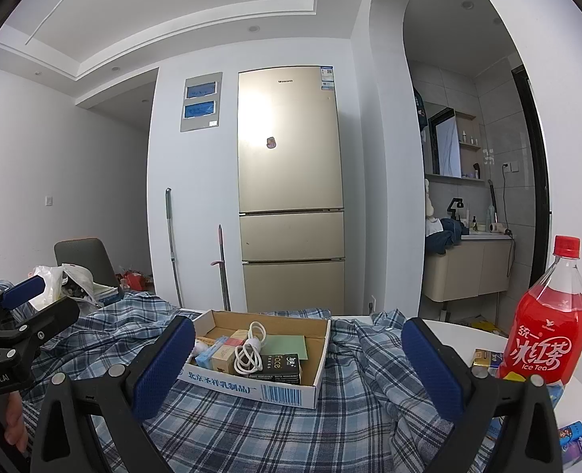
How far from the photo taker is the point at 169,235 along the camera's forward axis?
1.772 meters

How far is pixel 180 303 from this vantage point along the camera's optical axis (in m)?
1.827

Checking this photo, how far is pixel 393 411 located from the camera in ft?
0.650

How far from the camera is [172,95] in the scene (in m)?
1.667

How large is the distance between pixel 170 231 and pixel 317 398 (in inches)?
71.68

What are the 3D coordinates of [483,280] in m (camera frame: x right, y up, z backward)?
(1.285, -0.277, -1.256)

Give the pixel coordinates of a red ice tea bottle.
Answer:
(545,328)

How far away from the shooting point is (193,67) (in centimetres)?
163.4

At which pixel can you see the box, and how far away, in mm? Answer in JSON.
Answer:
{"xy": [257, 388], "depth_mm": 254}

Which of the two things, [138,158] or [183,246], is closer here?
[183,246]

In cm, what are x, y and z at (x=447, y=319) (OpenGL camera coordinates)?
(132.1, -68.6, -168.3)

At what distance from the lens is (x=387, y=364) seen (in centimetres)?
26.8

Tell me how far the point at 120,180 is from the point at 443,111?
3.840 m

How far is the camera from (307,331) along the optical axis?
422 millimetres

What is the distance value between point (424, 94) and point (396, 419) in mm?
2221

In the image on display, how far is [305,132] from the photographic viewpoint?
117.1 cm

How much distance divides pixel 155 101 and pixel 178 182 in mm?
827

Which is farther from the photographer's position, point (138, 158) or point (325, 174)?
point (138, 158)

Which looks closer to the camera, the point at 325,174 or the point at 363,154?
the point at 325,174
